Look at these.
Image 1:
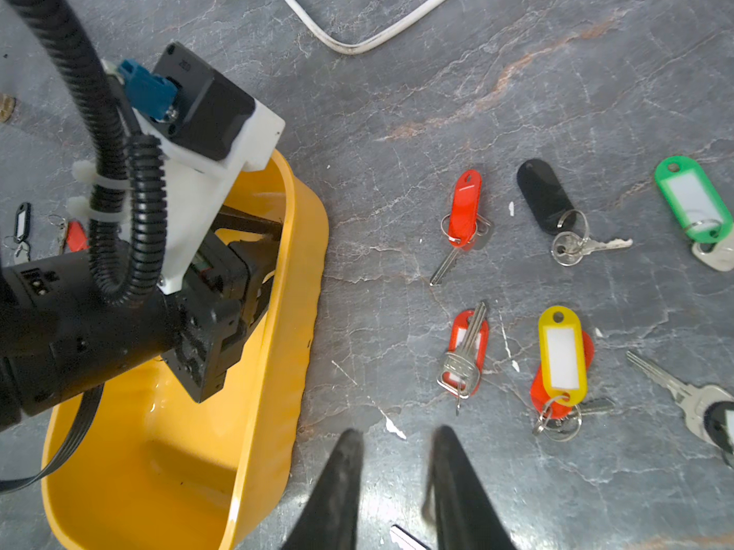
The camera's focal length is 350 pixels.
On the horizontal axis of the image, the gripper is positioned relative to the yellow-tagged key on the left.
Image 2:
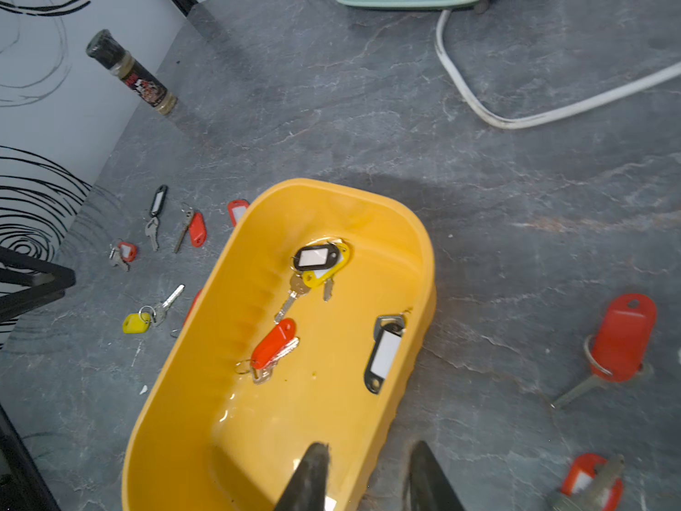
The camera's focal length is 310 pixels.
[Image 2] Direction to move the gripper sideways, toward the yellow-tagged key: left.
